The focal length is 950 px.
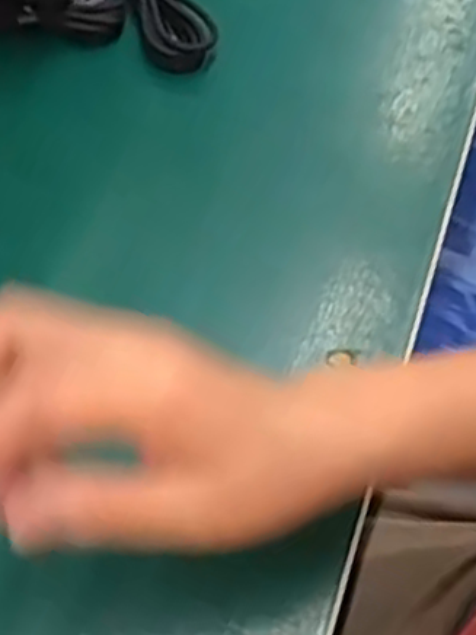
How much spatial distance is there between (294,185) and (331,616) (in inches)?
9.09

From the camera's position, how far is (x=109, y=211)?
49.0 centimetres

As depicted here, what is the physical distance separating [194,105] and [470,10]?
0.17 metres

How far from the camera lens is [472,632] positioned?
0.27 meters

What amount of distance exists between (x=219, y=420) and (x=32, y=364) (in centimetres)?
6.1

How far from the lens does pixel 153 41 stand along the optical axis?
539 millimetres

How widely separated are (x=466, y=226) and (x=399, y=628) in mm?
1016

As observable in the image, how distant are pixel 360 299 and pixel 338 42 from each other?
0.18 m

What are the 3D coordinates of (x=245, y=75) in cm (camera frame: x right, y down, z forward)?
(0.3, -13.5, 54.5)

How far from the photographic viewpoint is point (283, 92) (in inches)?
21.28

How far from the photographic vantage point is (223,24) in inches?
21.65

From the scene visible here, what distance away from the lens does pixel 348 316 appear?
0.46 m

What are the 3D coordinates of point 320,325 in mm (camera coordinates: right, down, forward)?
(39, 4, 459)

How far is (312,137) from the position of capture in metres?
0.53

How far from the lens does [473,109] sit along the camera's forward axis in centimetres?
53.7

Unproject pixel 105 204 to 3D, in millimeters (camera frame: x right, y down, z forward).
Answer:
(-69, -58, 491)

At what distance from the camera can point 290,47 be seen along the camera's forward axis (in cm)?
55.7

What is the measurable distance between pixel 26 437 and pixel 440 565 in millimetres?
282
